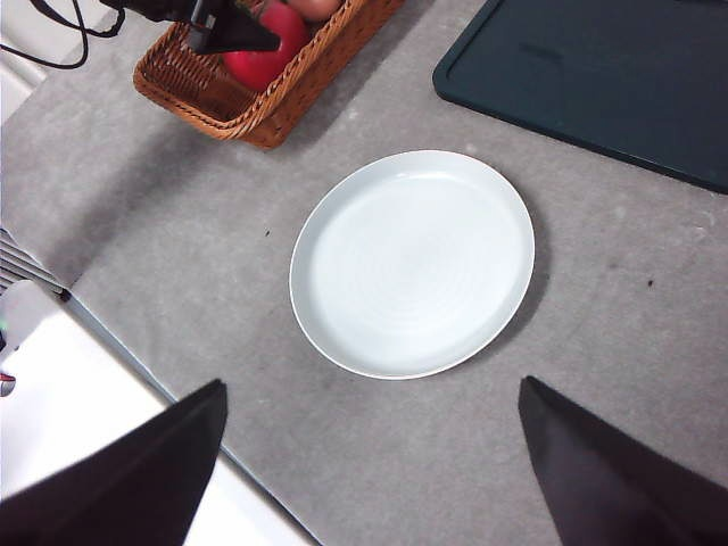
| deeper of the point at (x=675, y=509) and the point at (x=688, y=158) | The point at (x=688, y=158) |
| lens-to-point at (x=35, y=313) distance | 51.3 centimeters |
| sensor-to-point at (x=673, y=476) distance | 7.8 centimeters |
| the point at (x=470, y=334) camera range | 35.0 centimeters |
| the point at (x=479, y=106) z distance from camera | 42.9 centimeters |
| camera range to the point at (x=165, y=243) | 49.5 centimeters |
